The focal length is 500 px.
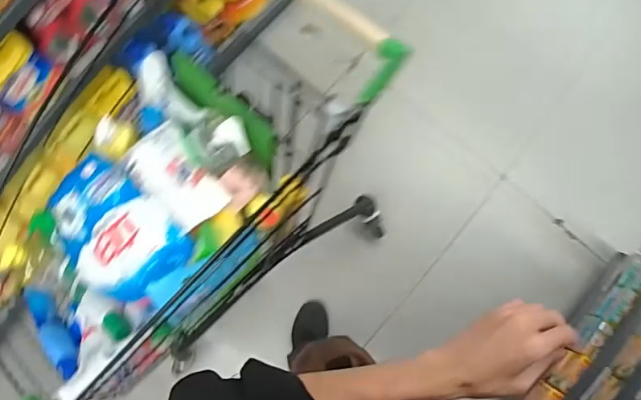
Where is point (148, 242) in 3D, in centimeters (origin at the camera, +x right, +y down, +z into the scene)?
(-29.3, 7.5, 80.8)

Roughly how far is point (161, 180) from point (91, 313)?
12.15 inches

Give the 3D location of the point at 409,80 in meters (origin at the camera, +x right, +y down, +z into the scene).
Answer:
(0.314, -0.425, 1.716)

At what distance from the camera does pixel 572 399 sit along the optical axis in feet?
3.334

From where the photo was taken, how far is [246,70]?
151.4 cm

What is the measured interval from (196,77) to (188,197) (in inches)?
8.72

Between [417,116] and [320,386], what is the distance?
138.3 cm

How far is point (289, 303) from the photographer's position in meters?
1.517

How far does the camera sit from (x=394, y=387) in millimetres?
405

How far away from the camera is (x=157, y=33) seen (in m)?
1.218

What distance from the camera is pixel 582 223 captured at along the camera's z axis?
1.383m

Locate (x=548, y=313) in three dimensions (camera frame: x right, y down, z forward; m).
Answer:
(0.215, 0.112, 0.430)

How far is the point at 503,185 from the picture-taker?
4.885 feet

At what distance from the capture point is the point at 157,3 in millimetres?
1173

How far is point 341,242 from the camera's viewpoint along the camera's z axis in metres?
1.505
